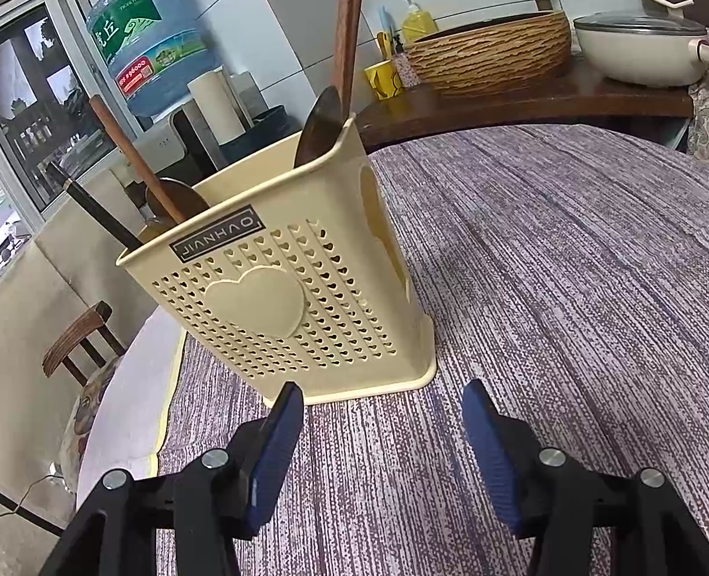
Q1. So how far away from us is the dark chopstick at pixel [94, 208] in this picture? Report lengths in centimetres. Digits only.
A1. 16.4

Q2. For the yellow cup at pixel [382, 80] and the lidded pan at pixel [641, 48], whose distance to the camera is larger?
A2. yellow cup

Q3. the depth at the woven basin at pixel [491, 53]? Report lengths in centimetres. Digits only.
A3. 51.2

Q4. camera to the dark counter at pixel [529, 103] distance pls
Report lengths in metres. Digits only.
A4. 0.516

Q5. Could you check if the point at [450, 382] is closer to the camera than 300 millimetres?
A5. yes

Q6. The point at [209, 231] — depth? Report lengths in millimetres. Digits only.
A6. 149

